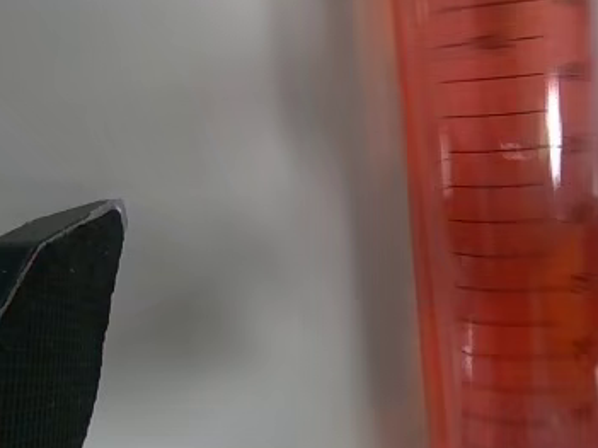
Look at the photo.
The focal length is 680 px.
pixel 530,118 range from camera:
0.09 metres
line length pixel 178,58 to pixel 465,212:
0.05 metres
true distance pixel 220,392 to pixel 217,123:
0.05 metres
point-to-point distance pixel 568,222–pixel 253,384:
0.06 metres
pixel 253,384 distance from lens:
0.12 metres
